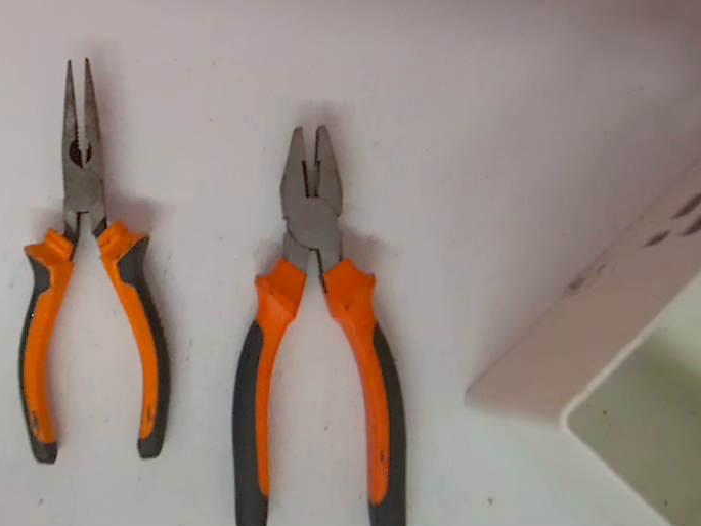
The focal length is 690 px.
What's the range from the camera to point (429, 330)? -> Roughly 31.8 cm.
Camera-to-point (36, 147) range? -> Roughly 30.1 cm.
Please report the distance between the lens and point (647, 155). -> Roughly 34.0 cm.
How much is the distance from point (647, 155) to point (209, 42)? -> Roughly 18.6 cm.
What depth would a depth sensor at the camera report for point (209, 42)? -> Roughly 32.1 cm.
Report the depth value at point (49, 170). -> Roughly 30.0 cm.
Estimate depth: point (634, 0). -> Roughly 35.1 cm.
